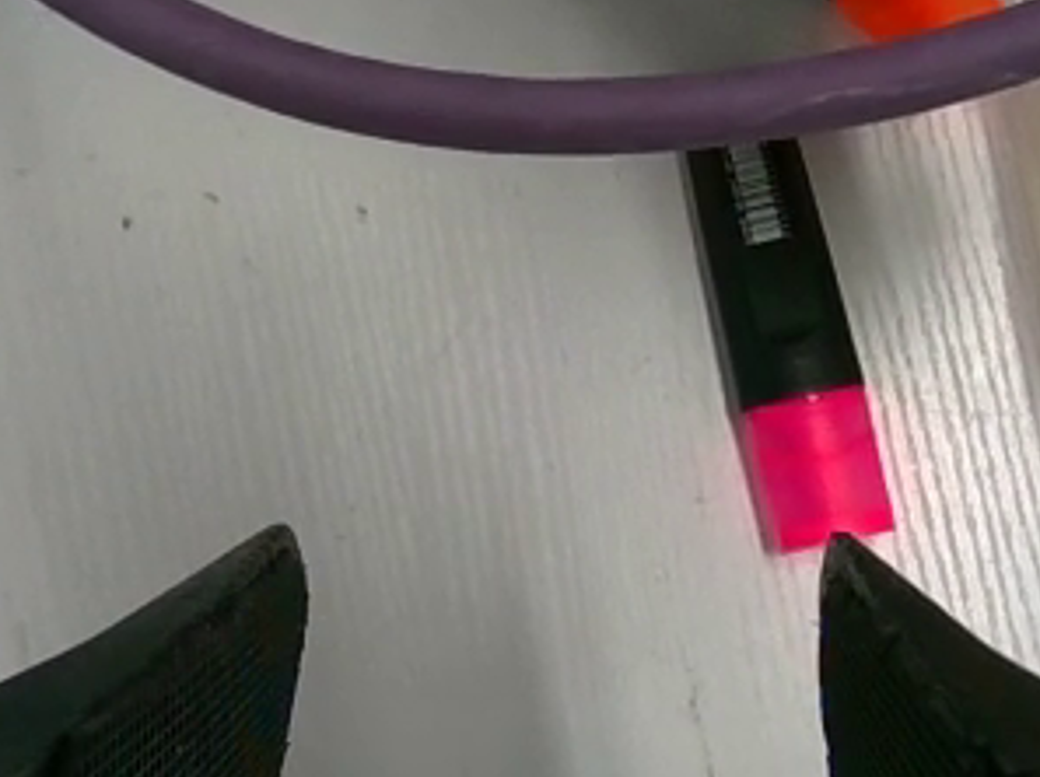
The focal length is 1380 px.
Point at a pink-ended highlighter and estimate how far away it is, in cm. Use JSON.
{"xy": [765, 250], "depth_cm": 29.7}
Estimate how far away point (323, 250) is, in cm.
31.3
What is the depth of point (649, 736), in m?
0.30
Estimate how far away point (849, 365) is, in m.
0.29
